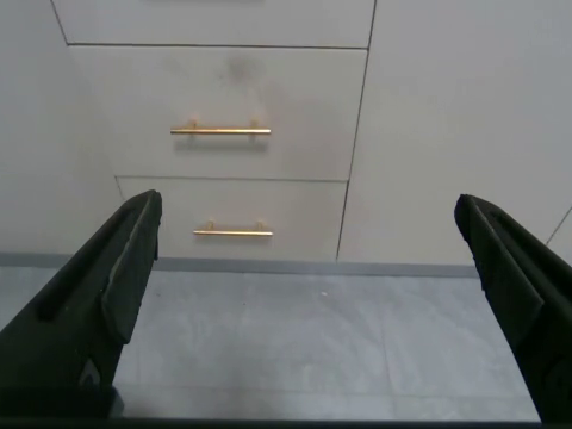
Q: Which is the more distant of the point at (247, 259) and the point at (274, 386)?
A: The point at (247, 259)
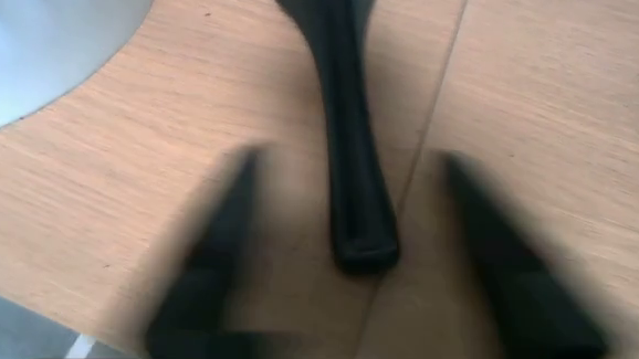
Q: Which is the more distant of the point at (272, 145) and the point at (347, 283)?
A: The point at (272, 145)
